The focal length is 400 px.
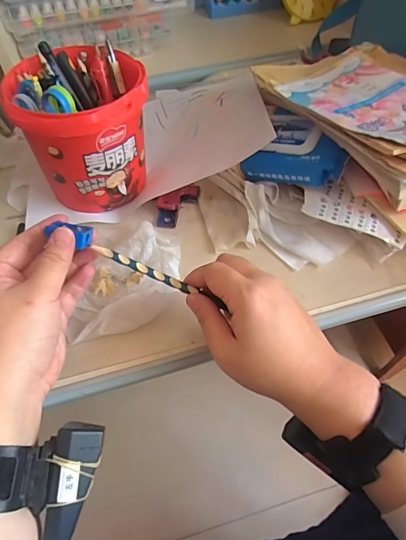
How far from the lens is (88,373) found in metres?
0.352

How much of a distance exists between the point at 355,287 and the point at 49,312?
280mm

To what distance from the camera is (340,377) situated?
268 mm

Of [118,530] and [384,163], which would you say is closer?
[384,163]

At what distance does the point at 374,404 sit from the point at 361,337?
68.2 centimetres

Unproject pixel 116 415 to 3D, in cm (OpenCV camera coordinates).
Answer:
(-17.4, 29.4, 80.3)

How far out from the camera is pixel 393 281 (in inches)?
15.42

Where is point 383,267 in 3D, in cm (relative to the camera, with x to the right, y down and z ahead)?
(18.2, -0.3, 39.8)

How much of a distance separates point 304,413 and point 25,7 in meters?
0.599

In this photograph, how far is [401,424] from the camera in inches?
9.94

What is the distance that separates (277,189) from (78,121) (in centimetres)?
21.1

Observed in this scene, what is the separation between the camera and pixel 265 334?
0.877 feet

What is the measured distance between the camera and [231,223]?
1.398 ft

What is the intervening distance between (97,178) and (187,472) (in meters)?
0.649

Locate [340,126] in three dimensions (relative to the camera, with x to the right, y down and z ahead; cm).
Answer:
(12.5, -13.1, 36.1)

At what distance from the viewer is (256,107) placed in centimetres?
46.2

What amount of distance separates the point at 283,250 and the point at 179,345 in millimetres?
144

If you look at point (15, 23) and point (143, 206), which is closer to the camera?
point (143, 206)

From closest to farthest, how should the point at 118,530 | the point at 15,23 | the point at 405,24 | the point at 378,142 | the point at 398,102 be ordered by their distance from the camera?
the point at 378,142 < the point at 398,102 < the point at 405,24 < the point at 15,23 < the point at 118,530

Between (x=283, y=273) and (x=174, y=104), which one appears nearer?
(x=283, y=273)

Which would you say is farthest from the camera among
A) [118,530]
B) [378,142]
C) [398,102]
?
[118,530]

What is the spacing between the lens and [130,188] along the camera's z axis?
0.436 metres

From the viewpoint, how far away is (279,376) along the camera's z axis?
267 millimetres
